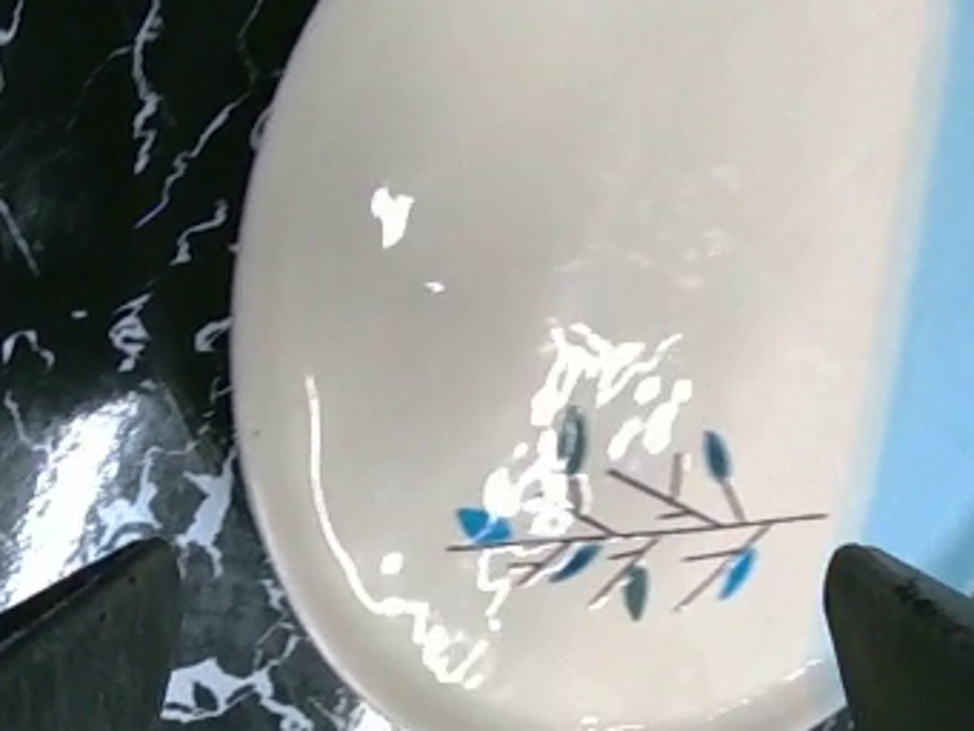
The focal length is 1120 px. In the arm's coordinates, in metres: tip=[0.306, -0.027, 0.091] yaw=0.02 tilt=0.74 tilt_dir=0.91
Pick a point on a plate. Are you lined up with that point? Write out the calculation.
Plate: at (686, 229)
Where the gripper would land, going straight down: (371, 455)
Error right in the image ≈ 0.064 m
Error up in the image ≈ 0.035 m
Image right, in the arm's axes = (cos(yaw), sin(yaw)) = (cos(0.02), sin(0.02)) = (1.000, 0.020)
Image up, in the arm's axes = (-sin(yaw), cos(yaw)) = (-0.020, 1.000)
Move = error right · image right + error up · image up = 0.064 · (1.000, 0.020) + 0.035 · (-0.020, 1.000) = (0.063, 0.036) m
Goal = tip + move = (0.306, -0.027) + (0.063, 0.036) = (0.369, 0.009) m
Length of the move = √(0.063² + 0.036²) = 0.073 m
Lined up (within 0.02 m)? 0.073 ≥ 0.02, so no
